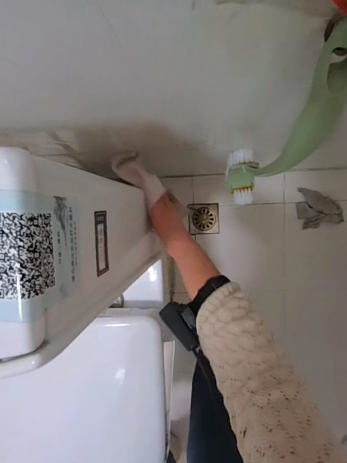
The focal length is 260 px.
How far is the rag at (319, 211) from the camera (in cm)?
84.2
